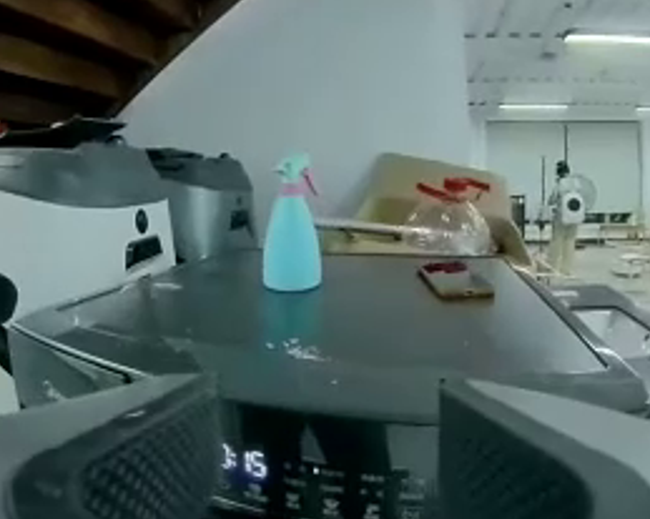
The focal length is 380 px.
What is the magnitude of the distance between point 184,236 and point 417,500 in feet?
3.851

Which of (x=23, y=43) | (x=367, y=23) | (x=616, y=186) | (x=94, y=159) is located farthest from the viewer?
(x=616, y=186)

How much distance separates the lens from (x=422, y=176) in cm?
158.2

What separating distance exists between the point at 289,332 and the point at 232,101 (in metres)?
1.610

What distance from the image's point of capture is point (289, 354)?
0.331 m

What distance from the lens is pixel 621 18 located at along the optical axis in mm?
2642

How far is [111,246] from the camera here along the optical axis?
680mm

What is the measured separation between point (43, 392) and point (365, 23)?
70.94 inches

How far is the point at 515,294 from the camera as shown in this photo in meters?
0.470

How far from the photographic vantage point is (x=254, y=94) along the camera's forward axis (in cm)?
167.0

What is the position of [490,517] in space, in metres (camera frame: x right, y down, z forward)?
(0.038, 0.063, 0.080)

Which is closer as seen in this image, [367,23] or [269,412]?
[269,412]

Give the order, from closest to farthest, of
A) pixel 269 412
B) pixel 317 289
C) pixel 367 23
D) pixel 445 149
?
1. pixel 269 412
2. pixel 317 289
3. pixel 367 23
4. pixel 445 149

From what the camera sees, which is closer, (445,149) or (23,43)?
(23,43)

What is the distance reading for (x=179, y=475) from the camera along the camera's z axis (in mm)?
82

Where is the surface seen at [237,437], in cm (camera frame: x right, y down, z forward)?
(-6.3, 13.1, 26.7)

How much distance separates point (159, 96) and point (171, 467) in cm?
205.3

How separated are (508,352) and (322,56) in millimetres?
1655

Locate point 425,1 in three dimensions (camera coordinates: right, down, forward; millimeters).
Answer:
(489, -1228, 1512)

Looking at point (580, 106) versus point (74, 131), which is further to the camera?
point (580, 106)

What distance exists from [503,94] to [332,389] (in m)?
5.744

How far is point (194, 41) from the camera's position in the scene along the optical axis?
163.2 cm

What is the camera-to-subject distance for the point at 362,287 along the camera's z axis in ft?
1.777
